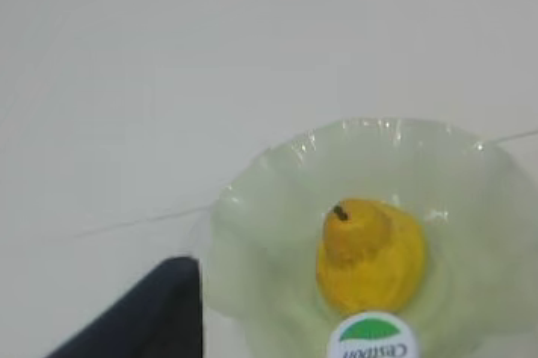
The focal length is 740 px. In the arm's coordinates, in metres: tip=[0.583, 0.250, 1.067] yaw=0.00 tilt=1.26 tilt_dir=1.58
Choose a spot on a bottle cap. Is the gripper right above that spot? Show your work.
Bottle cap: at (375, 352)
Where the gripper would land: below the image
Error right in the image ≈ -0.005 m
Error up in the image ≈ 0.072 m
Image right, in the arm's axes = (cos(yaw), sin(yaw)) = (cos(0.00), sin(0.00)) = (1.000, 0.000)
Image up, in the arm's axes = (-sin(yaw), cos(yaw)) = (0.000, 1.000)
Move = error right · image right + error up · image up = -0.005 · (1.000, 0.000) + 0.072 · (0.000, 1.000) = (-0.005, 0.072) m
Target = tip + move = (0.583, 0.250) + (-0.005, 0.072) = (0.578, 0.322) m
Length of the move = √((-0.005)² + 0.072²) = 0.072 m
Lined up (within 0.02 m)? 0.072 ≥ 0.02, so no
